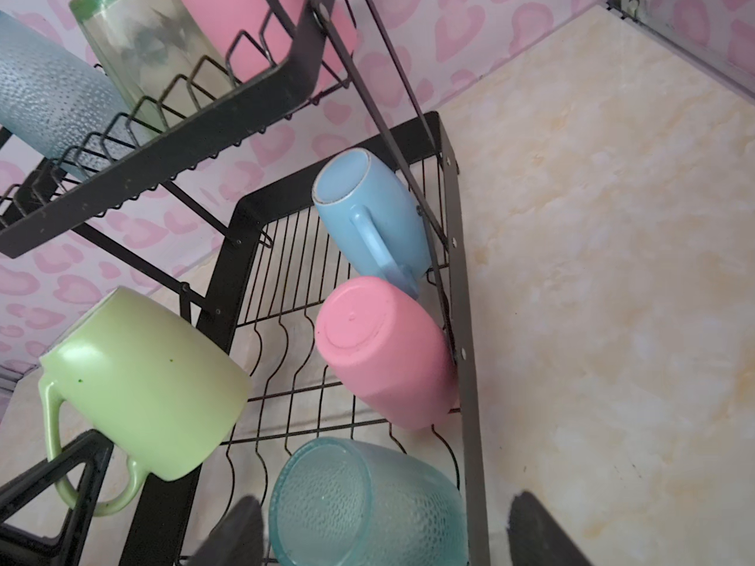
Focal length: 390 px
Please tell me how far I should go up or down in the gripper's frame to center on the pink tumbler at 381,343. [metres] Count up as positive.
-0.037
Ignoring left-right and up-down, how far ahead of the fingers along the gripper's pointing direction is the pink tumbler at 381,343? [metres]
0.128
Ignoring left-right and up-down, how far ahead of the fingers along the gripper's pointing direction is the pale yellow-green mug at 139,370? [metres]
0.122
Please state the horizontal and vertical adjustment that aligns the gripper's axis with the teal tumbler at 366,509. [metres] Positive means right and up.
[-0.007, -0.068]
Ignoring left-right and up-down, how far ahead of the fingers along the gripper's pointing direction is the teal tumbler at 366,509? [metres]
0.052
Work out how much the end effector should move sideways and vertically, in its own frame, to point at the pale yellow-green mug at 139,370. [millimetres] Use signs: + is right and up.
[-142, -52]
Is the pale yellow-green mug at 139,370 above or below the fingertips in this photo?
above
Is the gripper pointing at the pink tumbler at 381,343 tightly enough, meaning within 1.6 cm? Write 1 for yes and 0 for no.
0
